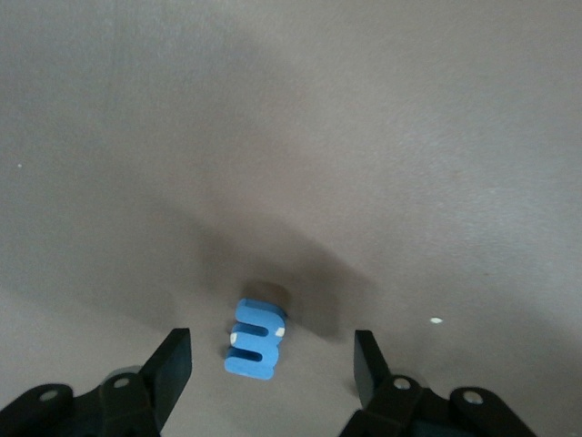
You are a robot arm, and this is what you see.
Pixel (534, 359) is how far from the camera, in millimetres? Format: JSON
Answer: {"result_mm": 170}
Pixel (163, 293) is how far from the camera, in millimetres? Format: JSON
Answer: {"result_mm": 164}
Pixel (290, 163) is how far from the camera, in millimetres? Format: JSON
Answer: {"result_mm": 148}
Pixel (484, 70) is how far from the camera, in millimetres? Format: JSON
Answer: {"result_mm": 138}
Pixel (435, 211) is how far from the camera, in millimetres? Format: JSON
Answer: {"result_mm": 153}
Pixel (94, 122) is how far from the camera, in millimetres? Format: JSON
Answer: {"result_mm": 144}
